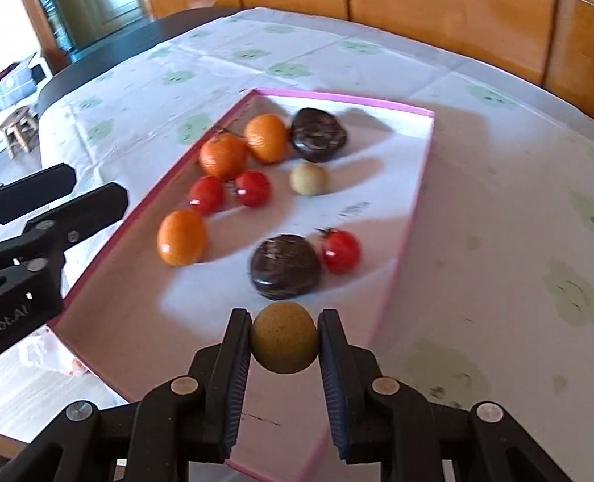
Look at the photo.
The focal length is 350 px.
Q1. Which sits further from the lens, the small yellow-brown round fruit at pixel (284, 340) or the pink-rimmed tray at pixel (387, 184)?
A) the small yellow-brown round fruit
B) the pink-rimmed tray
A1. B) the pink-rimmed tray

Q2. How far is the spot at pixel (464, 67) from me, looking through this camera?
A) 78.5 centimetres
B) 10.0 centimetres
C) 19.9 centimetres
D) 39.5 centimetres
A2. D) 39.5 centimetres

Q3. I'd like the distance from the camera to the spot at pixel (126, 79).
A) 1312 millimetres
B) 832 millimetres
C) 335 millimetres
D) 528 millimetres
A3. D) 528 millimetres

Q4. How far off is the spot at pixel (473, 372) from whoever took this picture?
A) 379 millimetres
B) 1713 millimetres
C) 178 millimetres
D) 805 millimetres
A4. C) 178 millimetres

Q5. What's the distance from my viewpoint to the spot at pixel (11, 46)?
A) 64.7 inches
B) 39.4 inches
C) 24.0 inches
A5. A) 64.7 inches

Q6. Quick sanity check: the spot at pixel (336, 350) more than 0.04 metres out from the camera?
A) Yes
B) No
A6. A) Yes

